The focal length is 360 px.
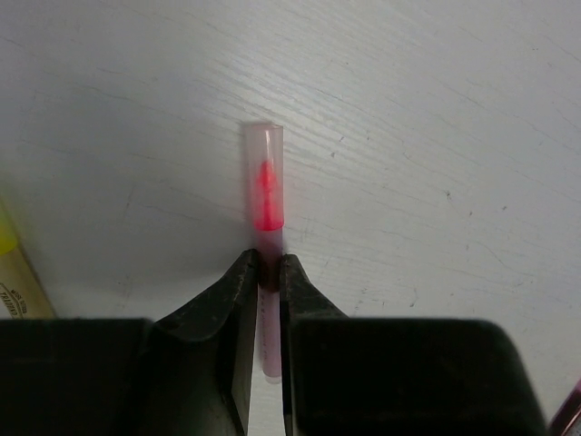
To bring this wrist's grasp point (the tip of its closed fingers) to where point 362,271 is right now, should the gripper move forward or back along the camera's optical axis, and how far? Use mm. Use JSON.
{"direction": "forward", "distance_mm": 20}

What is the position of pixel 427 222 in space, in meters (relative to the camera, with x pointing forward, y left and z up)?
(0.169, -0.068, -0.001)

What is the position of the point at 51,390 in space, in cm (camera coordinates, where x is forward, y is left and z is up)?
(3.0, 2.0, -1.5)

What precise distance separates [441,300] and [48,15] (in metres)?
0.205

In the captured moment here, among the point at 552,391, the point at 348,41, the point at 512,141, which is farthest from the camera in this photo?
the point at 552,391

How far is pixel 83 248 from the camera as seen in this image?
131mm

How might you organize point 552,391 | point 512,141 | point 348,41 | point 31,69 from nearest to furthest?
point 31,69 → point 348,41 → point 512,141 → point 552,391

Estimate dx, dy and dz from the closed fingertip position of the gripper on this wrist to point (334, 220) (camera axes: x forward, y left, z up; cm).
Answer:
(0.6, -2.7, 1.7)

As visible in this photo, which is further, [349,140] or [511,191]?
[511,191]

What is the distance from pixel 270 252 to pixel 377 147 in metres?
0.062

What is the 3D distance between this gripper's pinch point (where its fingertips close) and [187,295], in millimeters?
38

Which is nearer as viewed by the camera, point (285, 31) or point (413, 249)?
point (285, 31)

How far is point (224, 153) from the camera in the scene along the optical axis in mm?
132

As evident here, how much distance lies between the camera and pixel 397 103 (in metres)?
0.143

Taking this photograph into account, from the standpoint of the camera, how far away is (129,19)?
109 millimetres

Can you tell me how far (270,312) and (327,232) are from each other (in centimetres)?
4.3

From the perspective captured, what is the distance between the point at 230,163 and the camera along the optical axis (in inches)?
5.28

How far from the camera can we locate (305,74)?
0.129 meters

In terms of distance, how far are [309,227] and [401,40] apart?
8.1cm

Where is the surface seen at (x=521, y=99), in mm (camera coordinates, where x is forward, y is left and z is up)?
(157, -106, 54)

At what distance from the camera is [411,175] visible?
15.7 centimetres

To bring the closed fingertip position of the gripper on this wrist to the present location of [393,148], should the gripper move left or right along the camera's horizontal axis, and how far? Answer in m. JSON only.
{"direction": "right", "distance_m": 0.051}

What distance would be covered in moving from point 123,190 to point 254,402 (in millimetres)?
126

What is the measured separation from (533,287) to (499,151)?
95 mm

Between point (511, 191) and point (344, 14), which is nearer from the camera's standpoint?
point (344, 14)

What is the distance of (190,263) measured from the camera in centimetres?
14.5

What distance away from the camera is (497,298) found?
0.202 metres
